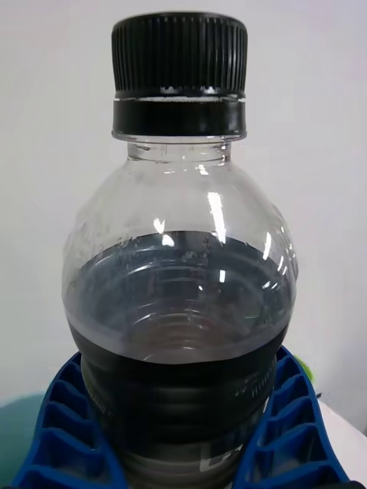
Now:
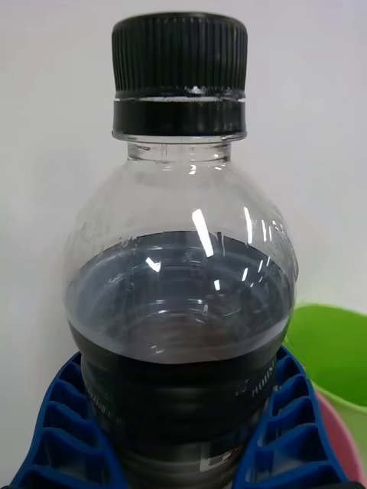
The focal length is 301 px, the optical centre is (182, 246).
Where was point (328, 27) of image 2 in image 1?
[277, 191]
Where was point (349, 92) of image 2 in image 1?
[288, 220]
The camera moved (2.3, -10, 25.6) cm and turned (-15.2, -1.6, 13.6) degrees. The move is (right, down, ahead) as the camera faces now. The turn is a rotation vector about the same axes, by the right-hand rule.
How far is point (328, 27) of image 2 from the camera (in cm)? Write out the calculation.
In image 1: (277, 191)
Lens distortion: small
Corrected for the turn = (277, 191) rotated by (15.2, 1.6, -13.6) degrees = (269, 77)
Shift in x = 269 - 328 = -59 px
Pixels from centre = 269 - 182 = 87 px
Depth = (focal length * move right - pixels from centre * move ahead) / shift = (301 * 2.3 - 87 * 25.6) / (-59) = (692.3 - 2227.2) / (-59) = -1534.9 / (-59) = 26.0 cm
